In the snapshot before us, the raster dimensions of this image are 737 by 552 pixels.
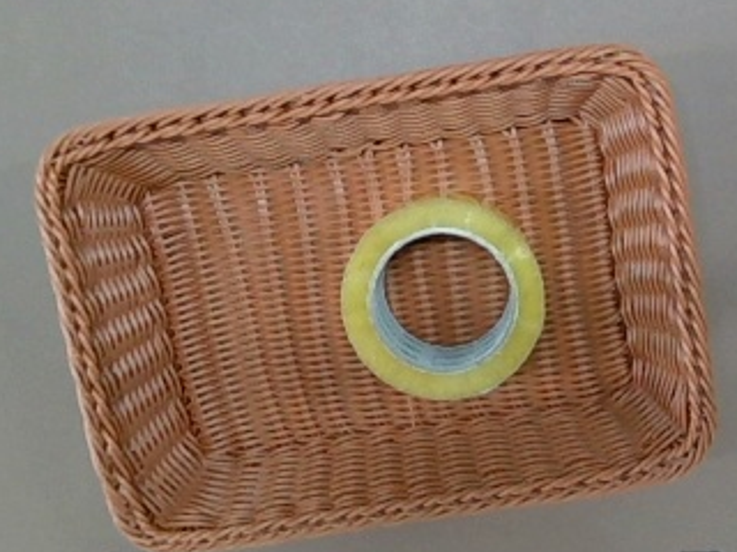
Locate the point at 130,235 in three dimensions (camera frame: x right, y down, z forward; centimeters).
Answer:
(-13.7, -2.4, 54.0)

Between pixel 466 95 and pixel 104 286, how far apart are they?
229 millimetres

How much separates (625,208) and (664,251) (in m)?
0.041

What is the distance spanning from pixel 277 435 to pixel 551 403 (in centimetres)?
17.1

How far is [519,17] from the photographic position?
511 millimetres

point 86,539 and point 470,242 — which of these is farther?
point 86,539

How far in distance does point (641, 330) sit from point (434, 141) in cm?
16.6

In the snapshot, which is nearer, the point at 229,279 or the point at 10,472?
the point at 229,279

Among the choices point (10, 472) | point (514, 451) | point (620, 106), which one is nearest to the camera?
point (620, 106)

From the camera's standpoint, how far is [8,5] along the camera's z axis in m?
0.542

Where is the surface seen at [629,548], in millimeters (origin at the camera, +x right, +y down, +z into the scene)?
(167, 174, 560)

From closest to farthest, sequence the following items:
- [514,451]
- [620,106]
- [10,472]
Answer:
[620,106], [514,451], [10,472]

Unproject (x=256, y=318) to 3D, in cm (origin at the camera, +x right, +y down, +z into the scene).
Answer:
(-6.6, 2.5, 55.5)

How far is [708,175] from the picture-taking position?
0.515 meters

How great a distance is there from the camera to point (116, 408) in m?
0.522

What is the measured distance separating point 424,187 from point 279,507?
20.3cm

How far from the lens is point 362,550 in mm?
579

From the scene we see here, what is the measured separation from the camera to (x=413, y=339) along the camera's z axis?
536 mm

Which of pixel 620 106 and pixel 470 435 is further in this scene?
pixel 470 435

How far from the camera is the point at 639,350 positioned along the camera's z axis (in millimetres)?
524

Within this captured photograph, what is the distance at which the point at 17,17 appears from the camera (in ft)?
1.780

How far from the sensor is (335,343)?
21.81 inches

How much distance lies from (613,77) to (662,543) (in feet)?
0.981
